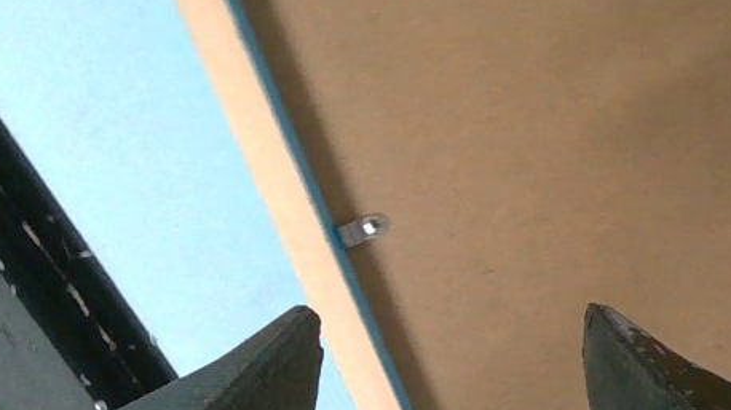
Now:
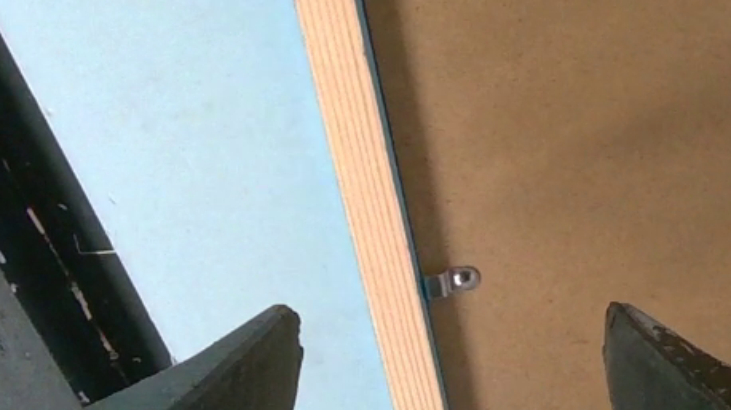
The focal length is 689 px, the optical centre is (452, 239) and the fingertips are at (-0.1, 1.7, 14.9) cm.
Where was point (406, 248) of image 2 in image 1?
[314, 206]
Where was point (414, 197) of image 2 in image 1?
[314, 158]
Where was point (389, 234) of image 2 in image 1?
[297, 197]
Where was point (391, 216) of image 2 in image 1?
[295, 179]
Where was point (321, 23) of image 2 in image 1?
[201, 17]
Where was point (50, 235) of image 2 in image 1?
[45, 246]
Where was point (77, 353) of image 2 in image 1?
[77, 344]
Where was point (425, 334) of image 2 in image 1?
[348, 283]
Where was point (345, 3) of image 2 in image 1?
out of view
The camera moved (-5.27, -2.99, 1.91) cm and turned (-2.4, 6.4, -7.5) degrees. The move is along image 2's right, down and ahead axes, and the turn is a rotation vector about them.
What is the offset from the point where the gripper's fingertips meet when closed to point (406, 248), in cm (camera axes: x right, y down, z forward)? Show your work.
In image 1: (314, 206)
Lens distortion: small
Without the rotation = (314, 206) rotated by (2.4, -6.4, 7.5) degrees = (239, 152)
Parallax in x = 239 - 406 = -167 px
Pixels from centre = 239 - 452 = -213 px
Depth = (focal length * move right - pixels from centre * move ahead) / parallax = (689 * (-5.27) - (-213) * 1.91) / (-167) = (-3631.03 - (-406.83)) / (-167) = -3224.2 / (-167) = 19.3 cm
Right of the camera = (x - centre x) * depth / focal length = (406 - 452) * 19.3 / 689 = -1.3 cm
Down from the camera = (y - centre y) * depth / focal length = (248 - 239) * 19.3 / 689 = 0.3 cm
From the fingertips = (right, down, depth) - fingertips = (-1.3, 0.3, 19.3) - (-0.1, 1.7, 14.9) = (-1.2, -1.4, 4.4) cm
Between the fingers? no
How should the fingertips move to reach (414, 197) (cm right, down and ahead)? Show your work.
In image 1: (314, 158)
Lens distortion: small
Without the rotation = (314, 158) rotated by (2.4, -6.4, 7.5) degrees = (245, 103)
Parallax in x = 245 - 414 = -169 px
Pixels from centre = 245 - 452 = -207 px
Depth = (focal length * move right - pixels from centre * move ahead) / parallax = (689 * (-5.27) - (-207) * 1.91) / (-169) = (-3631.03 - (-395.37)) / (-169) = -3235.66 / (-169) = 19.1 cm
Right of the camera = (x - centre x) * depth / focal length = (414 - 452) * 19.1 / 689 = -1.1 cm
Down from the camera = (y - centre y) * depth / focal length = (197 - 239) * 19.1 / 689 = -1.2 cm
From the fingertips = (right, down, depth) - fingertips = (-1.1, -1.2, 19.1) - (-0.1, 1.7, 14.9) = (-1.0, -2.9, 4.2) cm
Between the fingers? no
